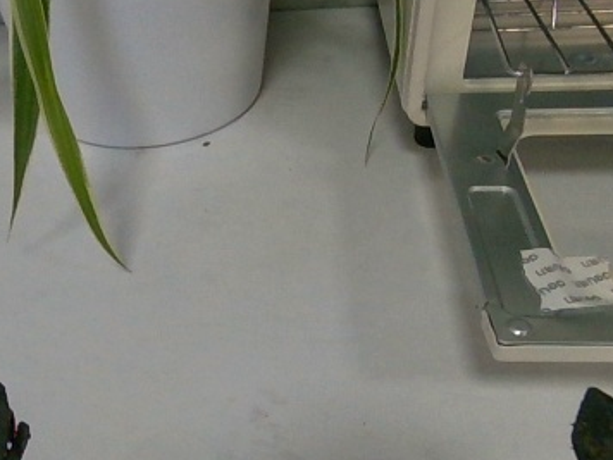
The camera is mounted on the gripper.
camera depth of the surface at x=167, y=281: 0.300 meters
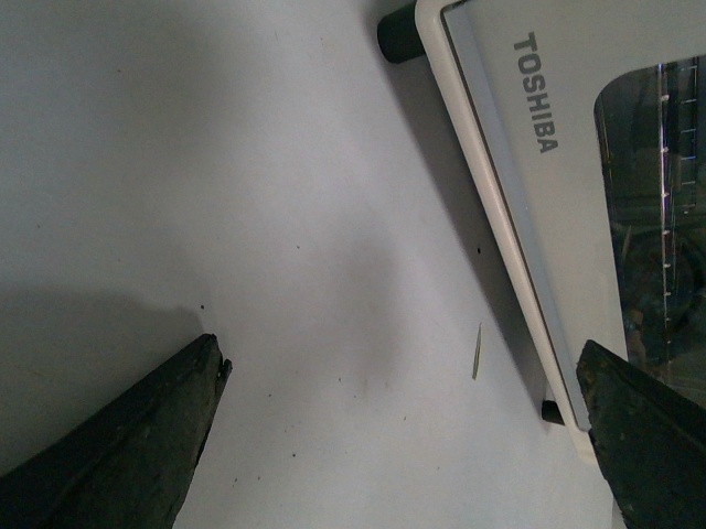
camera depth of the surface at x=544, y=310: 0.213 meters
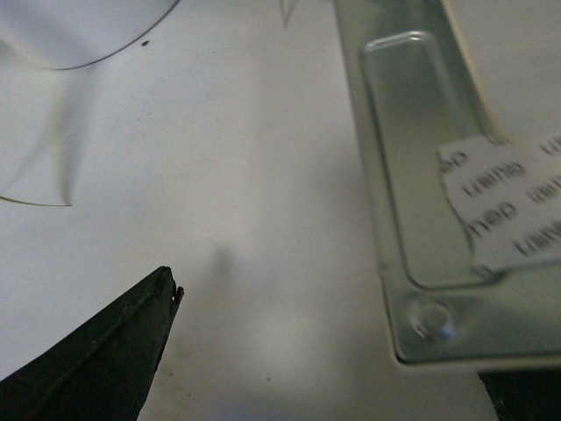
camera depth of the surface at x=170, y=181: 0.155 meters
